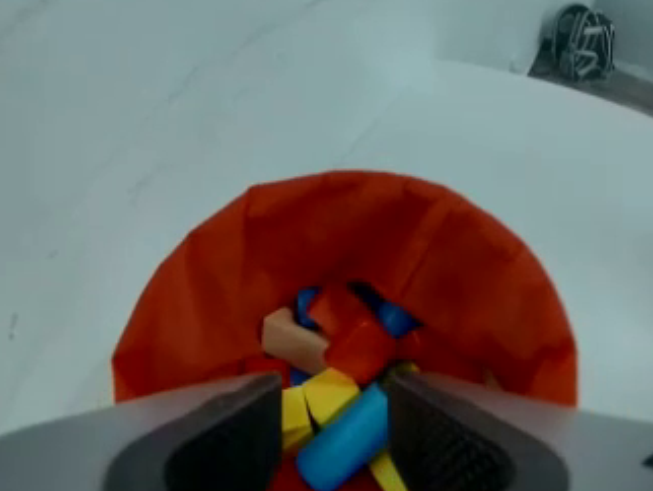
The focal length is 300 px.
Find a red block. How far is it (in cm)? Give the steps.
Location: (359, 354)
Edges: (341, 371), (384, 328)
Apparent span = √((384 - 341)² + (371 - 328)²) = 61 px
Real span ≈ 3.3 cm
Depth = focal length · real span / apparent span = 300 · 3.3 / 61 = 16.2 cm
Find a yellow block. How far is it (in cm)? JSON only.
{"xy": [386, 475], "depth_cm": 13.1}
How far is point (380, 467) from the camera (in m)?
0.134
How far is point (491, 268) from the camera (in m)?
0.111
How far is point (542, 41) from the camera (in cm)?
164.8
